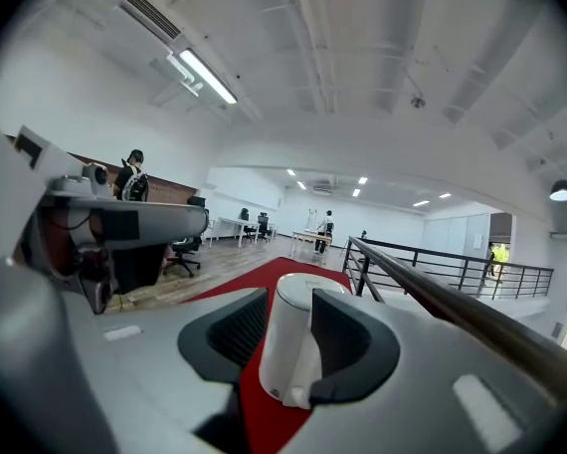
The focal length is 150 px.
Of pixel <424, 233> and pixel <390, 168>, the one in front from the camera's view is pixel <390, 168>.
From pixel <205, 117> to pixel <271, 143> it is 1.80 meters.
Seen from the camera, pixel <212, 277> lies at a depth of 2.10 meters.
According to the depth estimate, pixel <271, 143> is 2.80 meters from the camera.
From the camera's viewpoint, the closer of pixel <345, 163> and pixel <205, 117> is pixel <345, 163>.
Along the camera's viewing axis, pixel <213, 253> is 3.08 meters out.
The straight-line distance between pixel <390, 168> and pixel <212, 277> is 3.34 meters.
